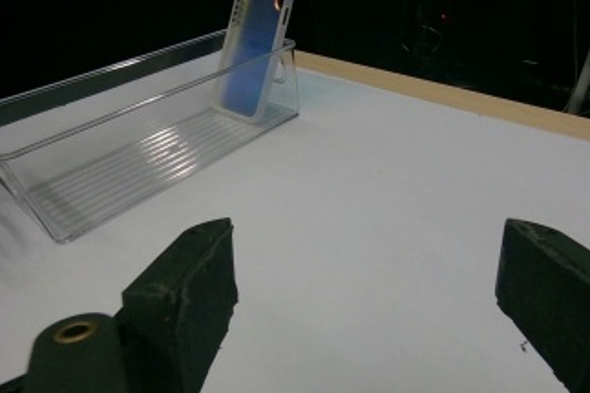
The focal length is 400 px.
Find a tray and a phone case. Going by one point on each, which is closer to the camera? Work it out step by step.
Tray: at (88, 141), depth ≈ 28.5 cm
Phone case: at (252, 79), depth ≈ 38.0 cm
Compare the depths: 28.5 < 38.0
Closer to the camera: tray
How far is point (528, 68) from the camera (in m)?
1.70
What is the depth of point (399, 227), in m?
0.28
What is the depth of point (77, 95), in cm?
33.2
